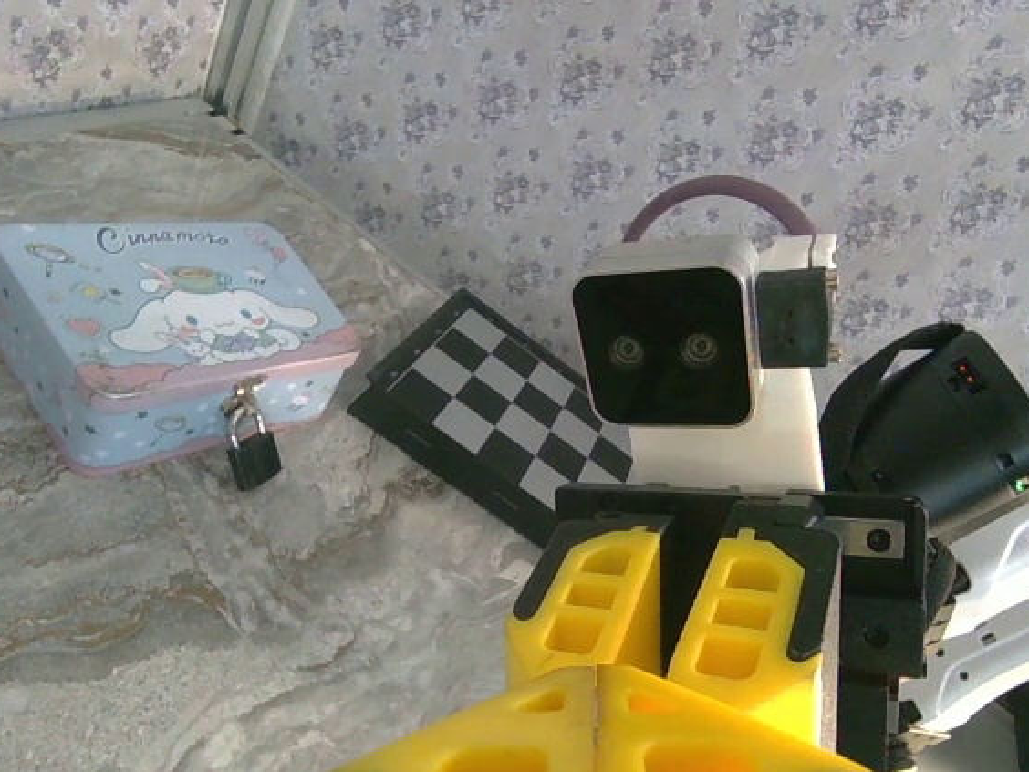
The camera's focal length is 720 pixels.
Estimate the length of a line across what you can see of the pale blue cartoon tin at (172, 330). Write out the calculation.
Physical span ~ 14.9 cm
Edge pixels: (172, 225), (174, 455)
Apparent span = sqrt((174 - 172)**2 + (455 - 225)**2) = 230 px
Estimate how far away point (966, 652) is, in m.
0.414
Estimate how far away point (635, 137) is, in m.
0.667
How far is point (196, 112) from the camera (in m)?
0.696
